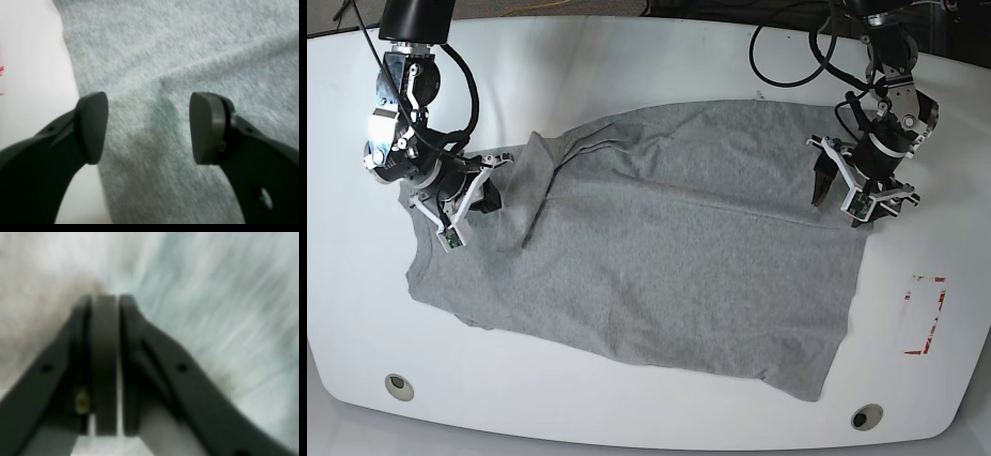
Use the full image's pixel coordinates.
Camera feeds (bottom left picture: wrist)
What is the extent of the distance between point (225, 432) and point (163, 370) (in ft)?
0.075

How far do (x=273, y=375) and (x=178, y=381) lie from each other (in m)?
0.104

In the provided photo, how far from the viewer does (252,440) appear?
0.211ft

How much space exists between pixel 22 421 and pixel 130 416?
0.040 m

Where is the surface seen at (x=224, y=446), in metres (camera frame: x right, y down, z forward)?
(0.013, 0.018, 0.062)

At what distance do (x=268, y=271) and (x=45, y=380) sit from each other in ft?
0.410

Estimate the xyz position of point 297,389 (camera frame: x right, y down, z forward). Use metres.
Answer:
(0.071, 0.022, 0.170)

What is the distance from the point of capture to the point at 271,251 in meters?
0.163

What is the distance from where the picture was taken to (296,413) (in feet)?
0.562

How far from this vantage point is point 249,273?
162 millimetres

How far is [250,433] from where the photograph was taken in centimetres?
6.6

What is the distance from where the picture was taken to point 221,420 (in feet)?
0.225

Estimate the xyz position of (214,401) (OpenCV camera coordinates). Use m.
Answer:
(0.014, 0.012, 0.074)

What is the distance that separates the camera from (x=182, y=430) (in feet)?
0.236

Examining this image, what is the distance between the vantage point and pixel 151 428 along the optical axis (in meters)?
0.092

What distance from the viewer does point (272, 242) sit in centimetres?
16.2
